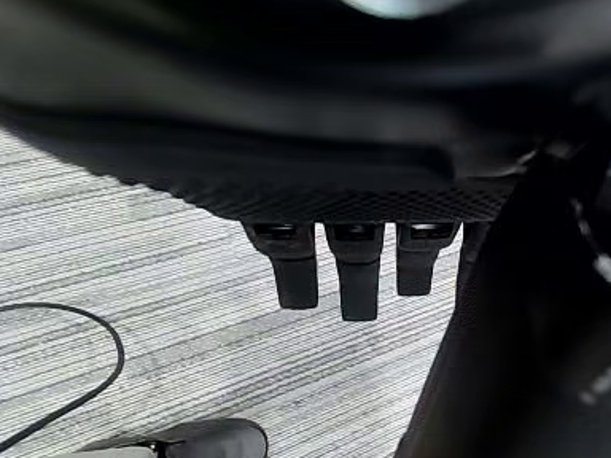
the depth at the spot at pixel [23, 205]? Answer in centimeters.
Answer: 62.2 cm
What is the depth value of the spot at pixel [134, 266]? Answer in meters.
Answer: 0.615 m
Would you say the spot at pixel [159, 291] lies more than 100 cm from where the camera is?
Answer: no
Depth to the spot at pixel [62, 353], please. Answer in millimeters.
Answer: 584 mm
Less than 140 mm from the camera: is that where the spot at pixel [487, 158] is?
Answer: yes
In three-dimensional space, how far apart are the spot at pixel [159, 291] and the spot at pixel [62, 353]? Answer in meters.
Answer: 0.117 m
